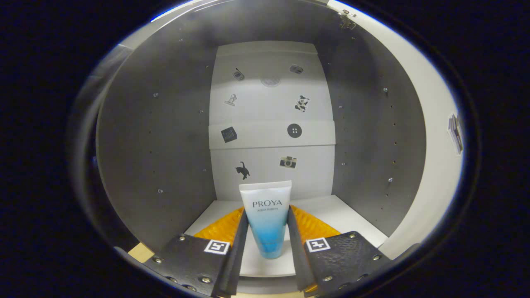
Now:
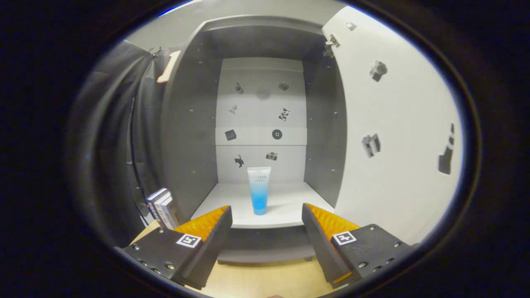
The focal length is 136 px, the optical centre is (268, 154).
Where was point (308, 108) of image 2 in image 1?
[333, 94]
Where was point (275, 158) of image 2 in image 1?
[293, 164]
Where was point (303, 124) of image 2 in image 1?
[328, 116]
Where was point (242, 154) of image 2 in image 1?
[246, 160]
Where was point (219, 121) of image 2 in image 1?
[213, 117]
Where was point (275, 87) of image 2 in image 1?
[286, 70]
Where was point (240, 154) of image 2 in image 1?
[244, 161]
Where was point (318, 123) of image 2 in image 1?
[352, 110]
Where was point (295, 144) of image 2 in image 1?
[319, 144]
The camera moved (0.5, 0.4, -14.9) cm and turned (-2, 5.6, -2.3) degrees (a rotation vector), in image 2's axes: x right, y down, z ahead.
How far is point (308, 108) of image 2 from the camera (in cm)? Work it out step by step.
Match in image 1: (333, 94)
Lens distortion: too large to triangulate
Depth ≈ 47.2 cm
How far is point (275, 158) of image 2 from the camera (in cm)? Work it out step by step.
Match in image 1: (293, 164)
Lens distortion: small
Corrected for the turn = (293, 164) rotated by (2, -5.6, 2.3) degrees = (279, 160)
Parallax in x = 279 − 275 = 4 px, too small to triangulate
Depth ≈ 50.7 cm
